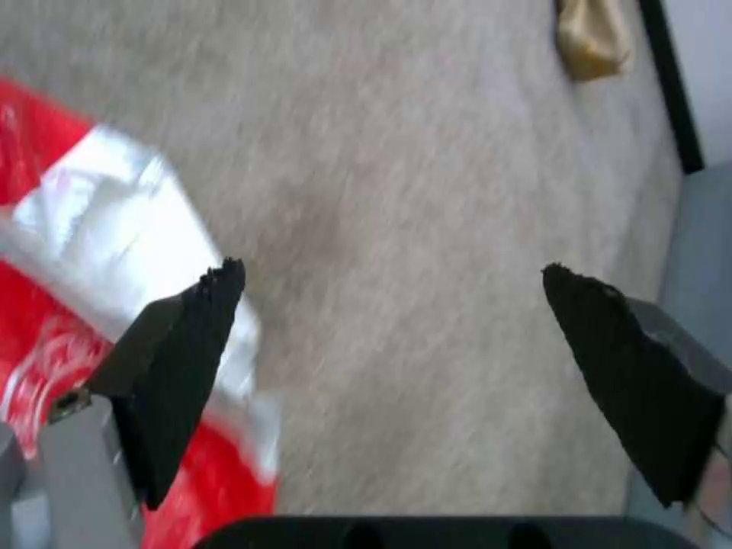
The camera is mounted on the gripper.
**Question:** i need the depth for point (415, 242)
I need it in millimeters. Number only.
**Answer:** 253

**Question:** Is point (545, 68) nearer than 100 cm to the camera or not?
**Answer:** yes

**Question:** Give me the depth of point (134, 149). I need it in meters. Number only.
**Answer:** 0.147

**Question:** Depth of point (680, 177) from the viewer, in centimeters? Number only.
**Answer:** 96.0

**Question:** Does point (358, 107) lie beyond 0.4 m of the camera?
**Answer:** no

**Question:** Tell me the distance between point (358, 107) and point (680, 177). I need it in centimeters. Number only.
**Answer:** 110.3

